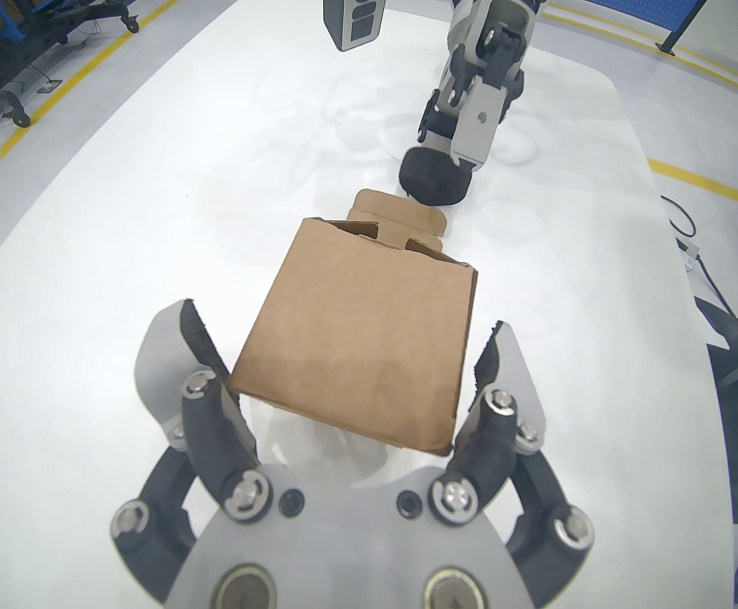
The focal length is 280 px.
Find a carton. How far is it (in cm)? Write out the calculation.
Pixel: (358, 333)
Endpoints: (274, 281), (465, 343)
Apparent size = √((465 - 274)² + (343 - 281)²) = 201 px
True size ≈ 8.3 cm
Depth = focal length · true size / apparent size = 280 · 8.3 / 201 = 11.6 cm
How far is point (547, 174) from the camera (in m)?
0.278
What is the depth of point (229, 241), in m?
0.214
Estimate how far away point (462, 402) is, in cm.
17.9
